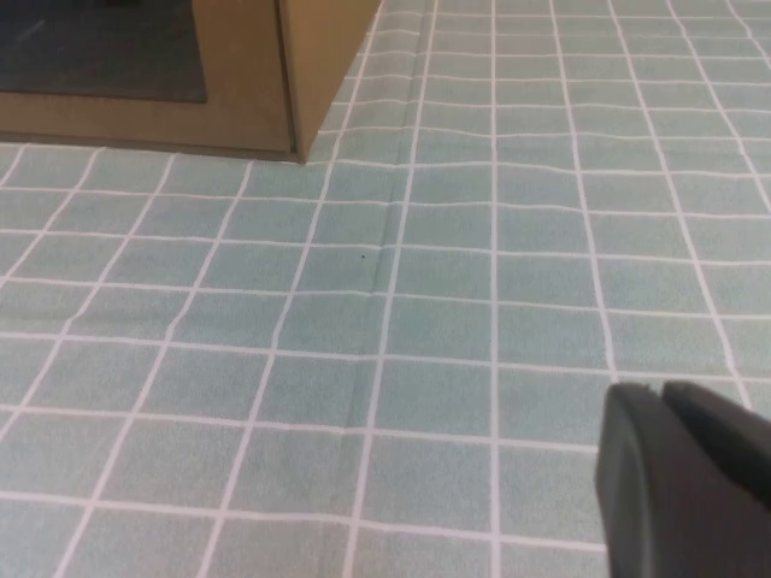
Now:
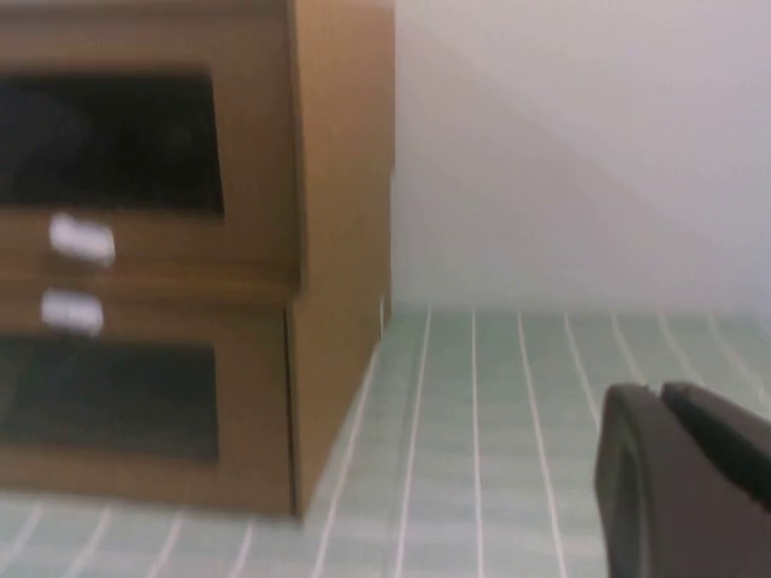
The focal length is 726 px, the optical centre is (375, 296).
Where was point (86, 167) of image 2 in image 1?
out of view
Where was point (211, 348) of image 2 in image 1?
out of view
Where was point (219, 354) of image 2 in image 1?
out of view
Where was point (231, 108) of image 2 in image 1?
out of view
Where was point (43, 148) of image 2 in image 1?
out of view
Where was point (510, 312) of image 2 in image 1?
out of view
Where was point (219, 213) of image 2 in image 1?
out of view
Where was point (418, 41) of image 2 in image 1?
out of view
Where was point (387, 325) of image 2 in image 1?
out of view
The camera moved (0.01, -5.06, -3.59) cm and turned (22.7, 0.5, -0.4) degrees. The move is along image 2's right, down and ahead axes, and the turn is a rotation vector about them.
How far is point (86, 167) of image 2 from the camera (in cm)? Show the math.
Match in image 1: out of view, so can't triangulate
Depth by eye ≈ 42.7 cm
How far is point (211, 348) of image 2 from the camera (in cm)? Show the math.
Match in image 1: out of view, so can't triangulate
Depth by eye ≈ 44.3 cm
